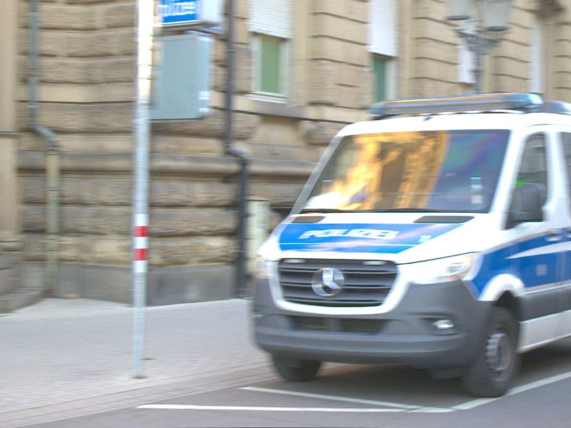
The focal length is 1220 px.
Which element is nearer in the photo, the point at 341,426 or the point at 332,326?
the point at 341,426

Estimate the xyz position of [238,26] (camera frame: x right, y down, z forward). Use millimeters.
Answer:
(-669, -2658, 17417)

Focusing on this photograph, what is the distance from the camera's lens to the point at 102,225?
1643cm

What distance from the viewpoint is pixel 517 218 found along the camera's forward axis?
9.57 m

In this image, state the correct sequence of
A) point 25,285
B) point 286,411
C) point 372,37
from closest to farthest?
point 286,411, point 25,285, point 372,37

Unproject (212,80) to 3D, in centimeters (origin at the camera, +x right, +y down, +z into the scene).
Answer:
(-89, -162, 1491)

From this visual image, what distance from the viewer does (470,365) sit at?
893 centimetres

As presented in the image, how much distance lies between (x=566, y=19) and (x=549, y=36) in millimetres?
574

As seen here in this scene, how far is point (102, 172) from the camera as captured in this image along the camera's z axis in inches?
650

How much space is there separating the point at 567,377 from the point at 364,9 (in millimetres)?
10833

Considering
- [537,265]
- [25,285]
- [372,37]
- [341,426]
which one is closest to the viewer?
[341,426]

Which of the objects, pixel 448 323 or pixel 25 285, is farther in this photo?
pixel 25 285

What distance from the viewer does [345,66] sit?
65.3 feet

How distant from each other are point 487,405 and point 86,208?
875 centimetres

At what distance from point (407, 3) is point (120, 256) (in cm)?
897

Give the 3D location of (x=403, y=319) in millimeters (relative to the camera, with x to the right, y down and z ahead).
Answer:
(851, 752, 8826)

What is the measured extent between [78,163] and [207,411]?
8236mm

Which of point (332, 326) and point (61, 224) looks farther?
point (61, 224)

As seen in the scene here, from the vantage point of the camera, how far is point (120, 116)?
643 inches

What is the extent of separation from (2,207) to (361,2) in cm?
781

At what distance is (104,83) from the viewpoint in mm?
16603

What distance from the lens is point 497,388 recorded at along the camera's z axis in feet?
30.0

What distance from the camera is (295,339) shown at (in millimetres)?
9173
